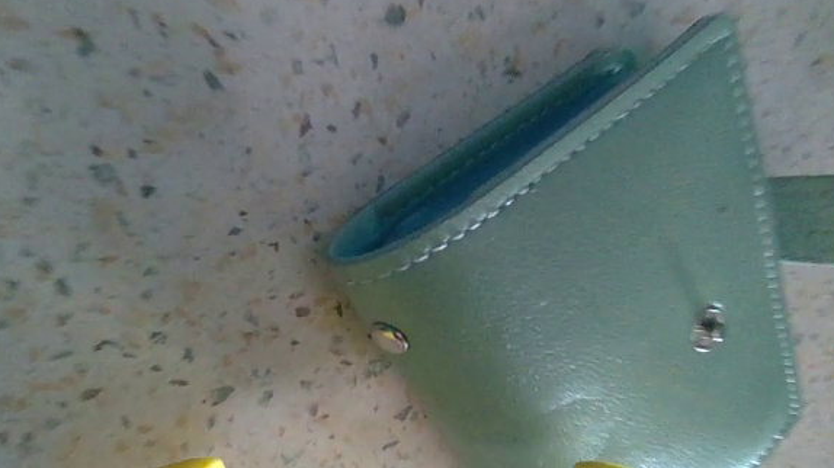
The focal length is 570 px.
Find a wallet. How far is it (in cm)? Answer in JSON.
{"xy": [579, 326], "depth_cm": 9.8}
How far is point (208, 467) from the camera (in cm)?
8.5
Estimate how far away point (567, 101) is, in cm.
10.6
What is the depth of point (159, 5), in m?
0.078
